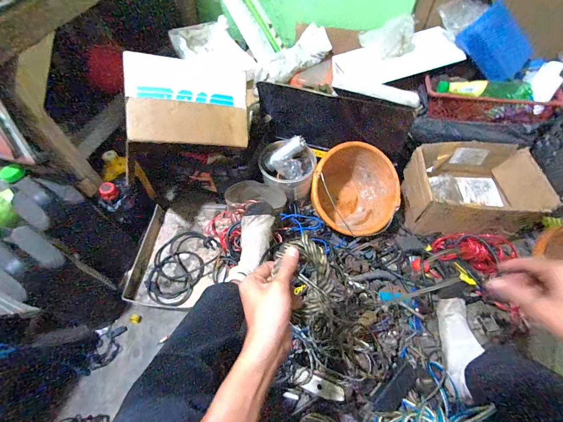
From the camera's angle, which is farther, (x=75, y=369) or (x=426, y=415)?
(x=75, y=369)

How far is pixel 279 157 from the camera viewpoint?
0.838 m

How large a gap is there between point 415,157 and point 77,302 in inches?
37.67

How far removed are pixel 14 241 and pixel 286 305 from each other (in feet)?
1.963

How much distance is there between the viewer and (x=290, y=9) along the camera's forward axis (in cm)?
92.2

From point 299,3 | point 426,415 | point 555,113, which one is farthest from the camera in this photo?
point 299,3

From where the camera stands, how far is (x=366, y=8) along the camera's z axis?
33.99 inches

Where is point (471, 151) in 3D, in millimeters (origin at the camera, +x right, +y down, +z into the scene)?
(542, -171, 803)

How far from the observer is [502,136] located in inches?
30.86

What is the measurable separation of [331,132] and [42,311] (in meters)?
0.832

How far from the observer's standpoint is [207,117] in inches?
26.61

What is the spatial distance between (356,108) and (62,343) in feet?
3.025

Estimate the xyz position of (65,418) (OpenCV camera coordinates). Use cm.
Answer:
(-45.3, 43.5, 59.0)

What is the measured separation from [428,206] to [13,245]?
36.87 inches

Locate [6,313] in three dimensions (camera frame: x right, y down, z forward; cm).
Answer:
(-53.4, 20.0, 54.6)

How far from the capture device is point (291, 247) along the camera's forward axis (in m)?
0.371

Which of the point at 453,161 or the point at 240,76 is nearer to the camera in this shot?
the point at 240,76

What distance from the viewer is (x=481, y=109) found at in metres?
0.766

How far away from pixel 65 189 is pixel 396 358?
2.828ft

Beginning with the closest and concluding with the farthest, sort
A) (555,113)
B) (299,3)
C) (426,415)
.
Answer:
(426,415), (555,113), (299,3)

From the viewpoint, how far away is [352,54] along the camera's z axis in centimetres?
84.2

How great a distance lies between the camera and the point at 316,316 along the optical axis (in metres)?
0.637

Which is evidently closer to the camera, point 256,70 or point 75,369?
point 75,369
